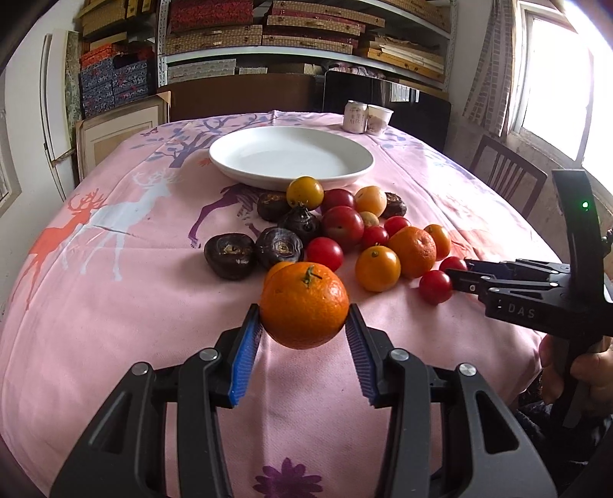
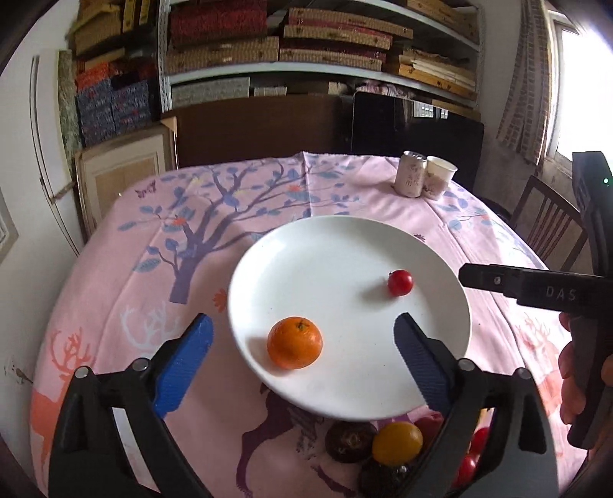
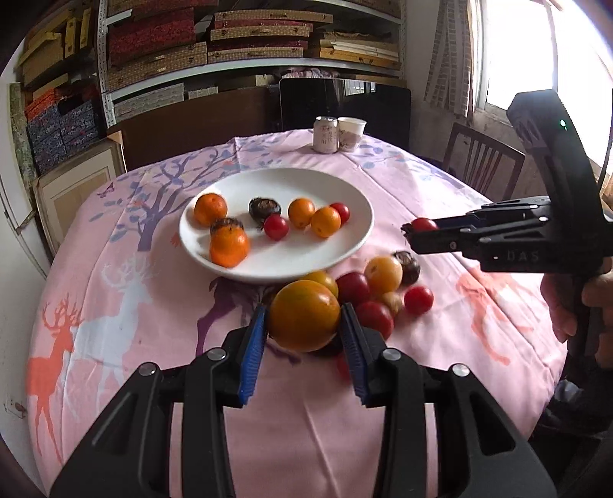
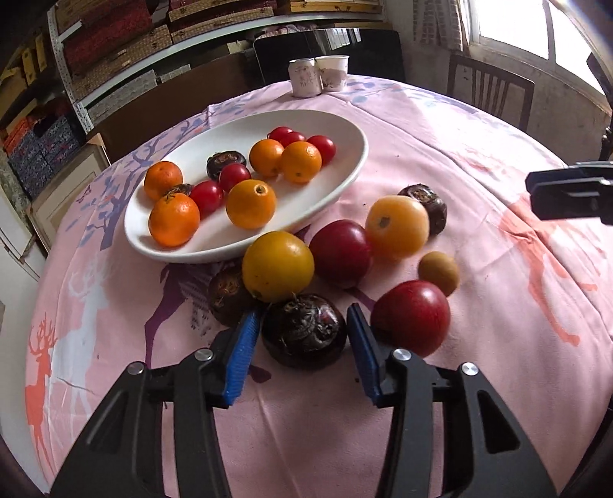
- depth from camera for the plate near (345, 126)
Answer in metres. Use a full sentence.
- The plate near (345, 126) has a depth from the camera of 0.22m.
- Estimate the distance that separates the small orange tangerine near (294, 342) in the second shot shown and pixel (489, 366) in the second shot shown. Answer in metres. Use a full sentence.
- The segment joining the small orange tangerine near (294, 342) in the second shot shown and pixel (489, 366) in the second shot shown has a length of 0.23m.
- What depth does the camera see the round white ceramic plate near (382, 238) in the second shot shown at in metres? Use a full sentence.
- Looking through the camera, the round white ceramic plate near (382, 238) in the second shot shown is about 0.31m away.
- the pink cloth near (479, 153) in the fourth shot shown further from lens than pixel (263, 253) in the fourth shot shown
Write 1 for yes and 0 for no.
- 1
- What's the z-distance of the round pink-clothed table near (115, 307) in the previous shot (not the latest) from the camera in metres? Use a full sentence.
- Relative to the camera, the round pink-clothed table near (115, 307) in the previous shot (not the latest) sits at a depth of 0.21m.
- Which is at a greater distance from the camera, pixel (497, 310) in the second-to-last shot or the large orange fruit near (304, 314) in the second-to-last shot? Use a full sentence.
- Given pixel (497, 310) in the second-to-last shot and the large orange fruit near (304, 314) in the second-to-last shot, the farther one from the lens is pixel (497, 310) in the second-to-last shot.
